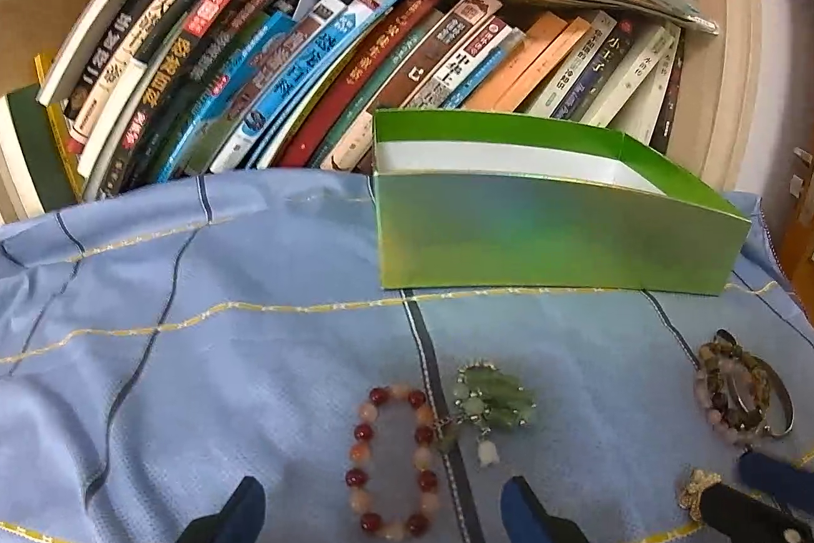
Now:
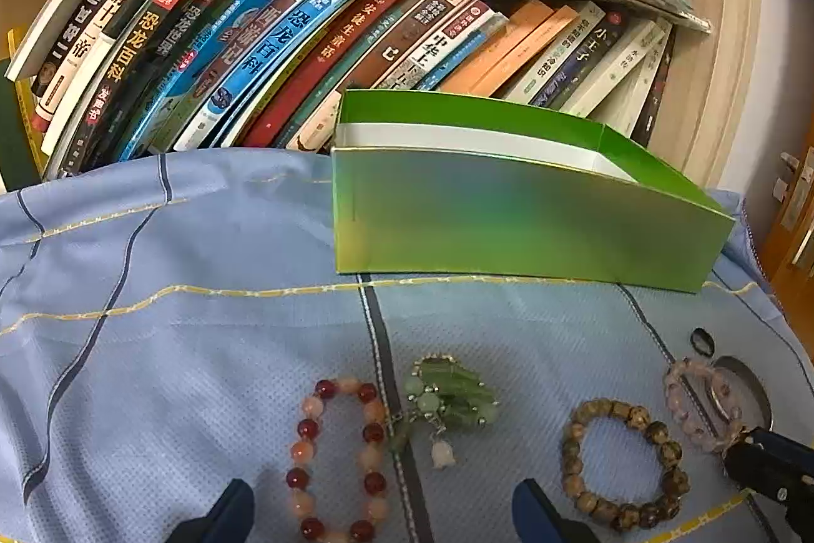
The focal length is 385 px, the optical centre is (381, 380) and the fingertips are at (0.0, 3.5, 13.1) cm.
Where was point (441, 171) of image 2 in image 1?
[475, 192]
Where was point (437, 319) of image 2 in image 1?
[478, 330]
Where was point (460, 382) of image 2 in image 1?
[501, 387]
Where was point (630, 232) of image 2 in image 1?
[652, 241]
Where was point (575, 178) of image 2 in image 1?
[598, 193]
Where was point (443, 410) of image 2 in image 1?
[487, 413]
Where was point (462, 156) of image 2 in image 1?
[494, 177]
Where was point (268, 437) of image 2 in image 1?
[327, 441]
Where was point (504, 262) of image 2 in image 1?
[537, 274]
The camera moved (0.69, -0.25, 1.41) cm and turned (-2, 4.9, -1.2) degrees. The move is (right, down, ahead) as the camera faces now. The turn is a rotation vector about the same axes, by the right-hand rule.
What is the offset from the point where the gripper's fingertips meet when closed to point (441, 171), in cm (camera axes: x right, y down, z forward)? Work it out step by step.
Same point in image 1: (475, 192)
Lens distortion: too large to triangulate
Depth ≈ 15.9 cm
Right of the camera ≈ 2.8 cm
Down from the camera ≈ -9.7 cm
Offset = (right, down, depth) - fingertips = (2.8, -9.7, 15.9) - (0.0, 3.5, 13.1) = (2.8, -13.2, 2.8) cm
Between the fingers? no
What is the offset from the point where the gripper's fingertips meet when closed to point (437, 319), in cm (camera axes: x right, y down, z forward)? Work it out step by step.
Same point in image 1: (478, 330)
Lens distortion: small
Corrected for the turn = (478, 330) rotated by (2, -4.9, 1.2) degrees = (445, 319)
Shift in x = 445 - 437 = 8 px, too small to triangulate
Depth ≈ 18.5 cm
Right of the camera = (x - centre x) × depth / focal length = (437 - 381) × 18.5 / 385 = 2.7 cm
Down from the camera = (y - centre y) × depth / focal length = (319 - 380) × 18.5 / 385 = -2.9 cm
Offset = (right, down, depth) - fingertips = (2.7, -2.9, 18.5) - (0.0, 3.5, 13.1) = (2.7, -6.4, 5.4) cm
Between the fingers? no
